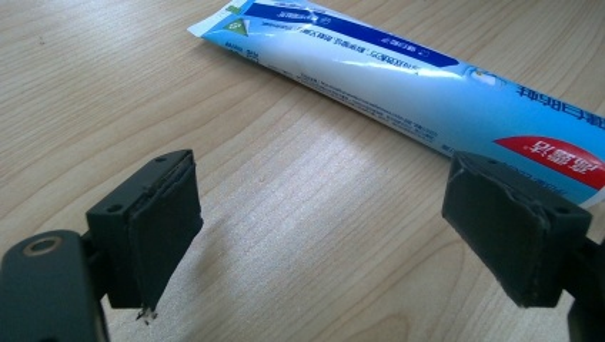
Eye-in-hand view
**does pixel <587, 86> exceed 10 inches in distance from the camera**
no

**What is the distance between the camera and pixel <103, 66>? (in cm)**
15.5

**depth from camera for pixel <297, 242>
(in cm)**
12.2

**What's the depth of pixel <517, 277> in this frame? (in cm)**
7.1

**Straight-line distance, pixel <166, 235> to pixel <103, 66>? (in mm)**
123

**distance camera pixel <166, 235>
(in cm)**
7.8

